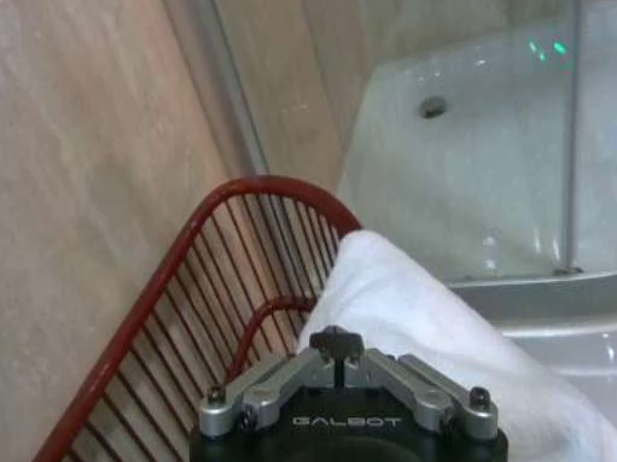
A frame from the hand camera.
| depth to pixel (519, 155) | 39.2cm |
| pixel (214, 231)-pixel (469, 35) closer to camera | pixel (469, 35) |
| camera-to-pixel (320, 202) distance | 33.5cm |
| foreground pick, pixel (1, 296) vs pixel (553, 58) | pixel (1, 296) |
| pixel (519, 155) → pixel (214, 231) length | 32.7cm |
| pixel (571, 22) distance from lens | 32.5cm |
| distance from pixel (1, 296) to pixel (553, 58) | 45.6cm |
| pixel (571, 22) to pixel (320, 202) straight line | 24.3cm |
